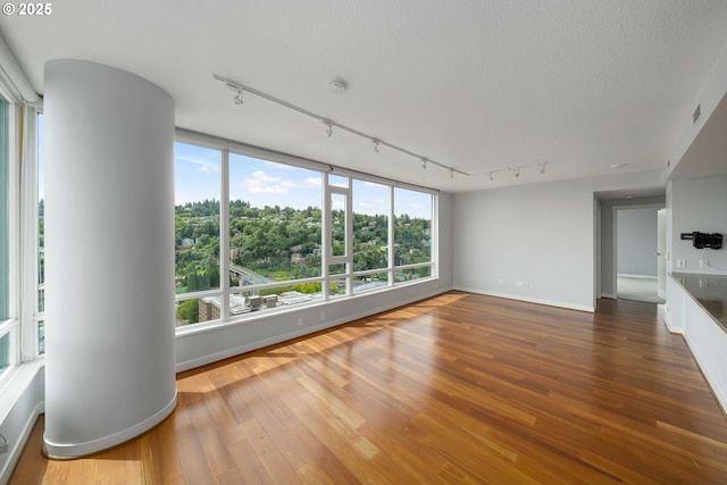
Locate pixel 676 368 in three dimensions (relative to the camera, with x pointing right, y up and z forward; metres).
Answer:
(3.40, -1.37, 2.93)

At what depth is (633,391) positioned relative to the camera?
2.50 meters

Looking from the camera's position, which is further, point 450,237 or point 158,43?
point 450,237

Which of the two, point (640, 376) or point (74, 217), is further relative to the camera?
point (640, 376)

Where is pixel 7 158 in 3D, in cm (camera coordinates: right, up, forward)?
(-277, 65, 209)

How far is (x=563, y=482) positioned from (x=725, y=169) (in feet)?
13.8

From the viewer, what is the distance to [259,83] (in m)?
2.06

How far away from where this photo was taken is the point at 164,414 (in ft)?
6.98

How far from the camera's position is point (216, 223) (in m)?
3.31

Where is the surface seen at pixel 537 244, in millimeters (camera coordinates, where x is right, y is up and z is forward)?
(3804, -50, 5883)

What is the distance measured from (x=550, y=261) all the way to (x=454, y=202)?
2.61 metres

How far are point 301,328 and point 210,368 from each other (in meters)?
1.28

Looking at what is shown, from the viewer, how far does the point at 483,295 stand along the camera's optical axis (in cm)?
657

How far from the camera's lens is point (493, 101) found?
2287 millimetres

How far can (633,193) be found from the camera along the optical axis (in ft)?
18.0

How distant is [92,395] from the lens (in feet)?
5.99

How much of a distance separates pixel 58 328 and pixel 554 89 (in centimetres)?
393

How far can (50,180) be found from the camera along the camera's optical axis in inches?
70.2

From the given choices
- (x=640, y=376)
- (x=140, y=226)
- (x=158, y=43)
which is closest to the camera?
(x=158, y=43)

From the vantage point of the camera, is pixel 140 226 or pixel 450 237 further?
pixel 450 237

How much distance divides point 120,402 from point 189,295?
4.17ft

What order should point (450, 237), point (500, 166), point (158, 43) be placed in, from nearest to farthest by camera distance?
1. point (158, 43)
2. point (500, 166)
3. point (450, 237)

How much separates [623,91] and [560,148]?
1487 millimetres
